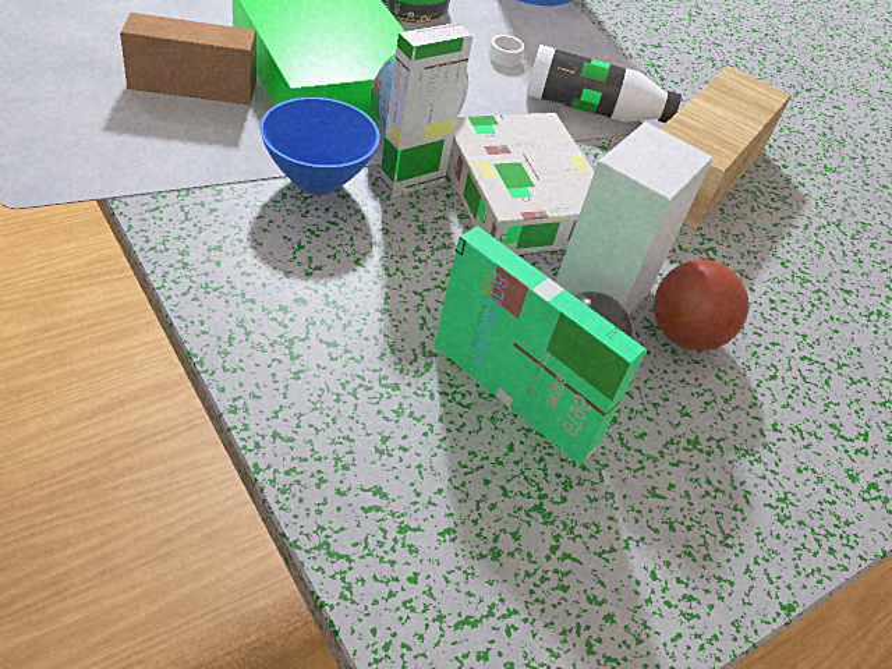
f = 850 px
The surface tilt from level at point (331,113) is 69°.
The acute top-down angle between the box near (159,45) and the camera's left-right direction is 1°.
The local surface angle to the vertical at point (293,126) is 28°.
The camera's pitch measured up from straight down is 43°.
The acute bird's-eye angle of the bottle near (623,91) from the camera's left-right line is 14°.
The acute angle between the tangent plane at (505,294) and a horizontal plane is 90°.
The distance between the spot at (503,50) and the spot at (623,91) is 14 centimetres.
